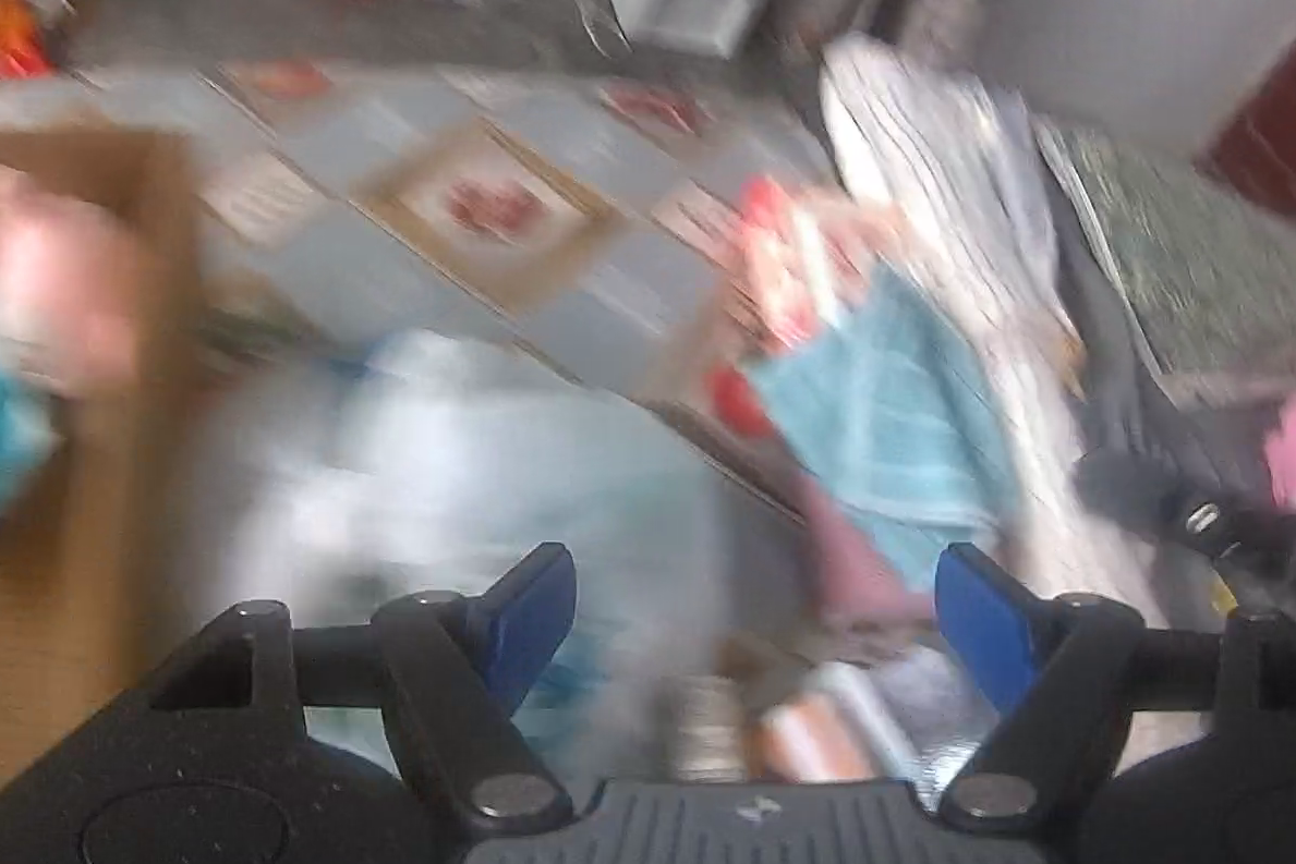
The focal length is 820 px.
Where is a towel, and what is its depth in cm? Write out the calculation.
Location: (884, 404)
Opposite edges: (825, 329), (993, 539)
Size in pixels = sqrt((993 - 825)^2 + (539 - 329)^2) = 269 px
Physical size: about 14.1 cm
Depth = focal length * physical size / size in pixels = 820 * 14.1 / 269 = 43.0 cm
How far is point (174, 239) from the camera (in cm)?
25.1
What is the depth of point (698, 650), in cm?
29.5
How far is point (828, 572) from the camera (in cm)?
41.5
